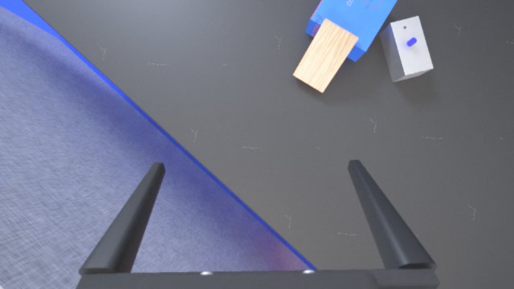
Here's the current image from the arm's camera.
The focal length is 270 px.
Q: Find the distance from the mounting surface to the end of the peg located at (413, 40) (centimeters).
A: 1.0
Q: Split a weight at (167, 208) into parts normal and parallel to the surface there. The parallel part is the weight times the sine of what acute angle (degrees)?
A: 90
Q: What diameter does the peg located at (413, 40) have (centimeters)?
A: 0.9
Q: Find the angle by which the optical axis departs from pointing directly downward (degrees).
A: 2
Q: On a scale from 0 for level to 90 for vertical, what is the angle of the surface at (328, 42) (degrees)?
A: 34
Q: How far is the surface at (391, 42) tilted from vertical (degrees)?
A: 1
